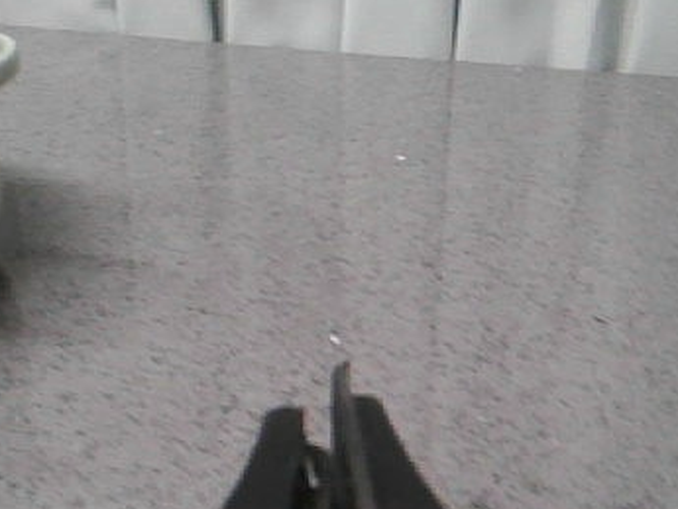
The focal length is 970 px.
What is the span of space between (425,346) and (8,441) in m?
0.171

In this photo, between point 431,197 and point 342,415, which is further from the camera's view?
point 431,197

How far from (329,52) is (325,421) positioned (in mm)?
691

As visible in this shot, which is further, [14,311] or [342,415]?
[14,311]

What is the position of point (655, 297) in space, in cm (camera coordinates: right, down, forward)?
(14.5, 2.0, 45.3)

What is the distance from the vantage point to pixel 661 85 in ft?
2.333

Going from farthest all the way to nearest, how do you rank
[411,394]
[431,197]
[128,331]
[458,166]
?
[458,166] → [431,197] → [128,331] → [411,394]

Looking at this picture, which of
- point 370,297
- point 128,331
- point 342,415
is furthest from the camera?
point 370,297

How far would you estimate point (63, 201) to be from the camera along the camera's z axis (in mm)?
532

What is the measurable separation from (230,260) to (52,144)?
0.629 feet

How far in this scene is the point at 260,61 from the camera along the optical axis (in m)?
0.751

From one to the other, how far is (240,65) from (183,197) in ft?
0.759

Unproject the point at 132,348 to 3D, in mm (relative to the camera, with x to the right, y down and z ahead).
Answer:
(-87, 40, 409)

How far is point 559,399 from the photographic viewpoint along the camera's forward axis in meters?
0.385

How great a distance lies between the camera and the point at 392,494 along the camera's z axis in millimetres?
91

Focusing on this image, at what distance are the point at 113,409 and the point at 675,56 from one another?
1.727 feet

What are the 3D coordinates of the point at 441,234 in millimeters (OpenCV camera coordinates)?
(53, -10, 504)

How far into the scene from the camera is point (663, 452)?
14.12 inches

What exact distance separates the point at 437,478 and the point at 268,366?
90 mm

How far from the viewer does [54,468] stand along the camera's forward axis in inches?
13.54

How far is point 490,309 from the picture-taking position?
44.2 centimetres

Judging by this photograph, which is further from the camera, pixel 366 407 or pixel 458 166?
pixel 458 166

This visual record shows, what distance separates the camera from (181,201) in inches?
21.05
